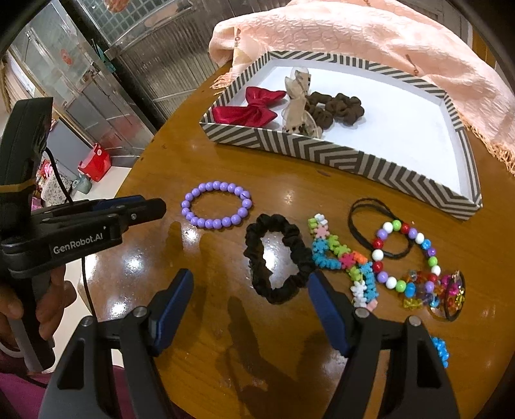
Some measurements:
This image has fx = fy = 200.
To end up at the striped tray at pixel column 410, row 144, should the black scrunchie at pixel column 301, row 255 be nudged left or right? right
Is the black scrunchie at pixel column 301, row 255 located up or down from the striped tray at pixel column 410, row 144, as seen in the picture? down
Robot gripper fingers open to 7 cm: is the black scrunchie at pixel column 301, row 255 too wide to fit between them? No.
